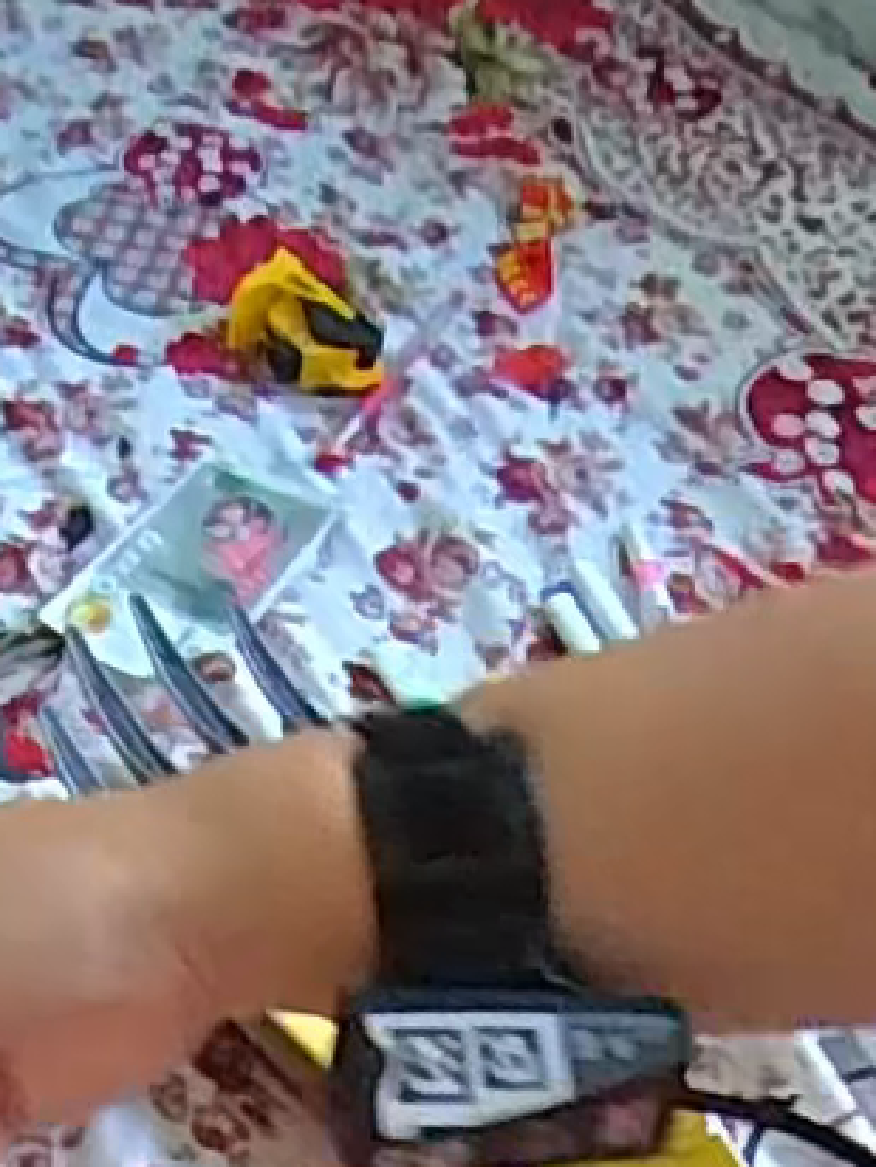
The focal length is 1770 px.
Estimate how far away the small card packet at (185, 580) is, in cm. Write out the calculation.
Endpoints: (101, 660), (292, 482)
Real size ≈ 10.2 cm
Size in the image = √((292 − 101)² + (660 − 482)²) = 261 px
Depth = focal length × real size / size in the image = 1770 × 10.2 / 261 = 69.2 cm
